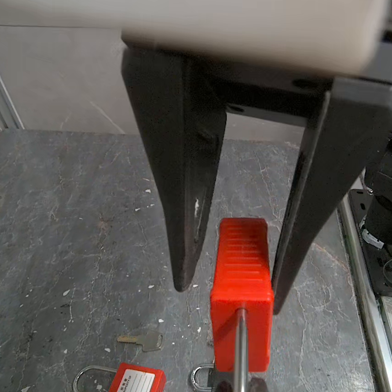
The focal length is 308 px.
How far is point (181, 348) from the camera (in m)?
0.339
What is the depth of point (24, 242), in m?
0.449
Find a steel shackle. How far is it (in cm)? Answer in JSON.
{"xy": [241, 349], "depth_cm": 9.1}
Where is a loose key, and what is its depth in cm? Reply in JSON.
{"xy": [142, 342], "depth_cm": 34.2}
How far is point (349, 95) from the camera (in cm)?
8.0
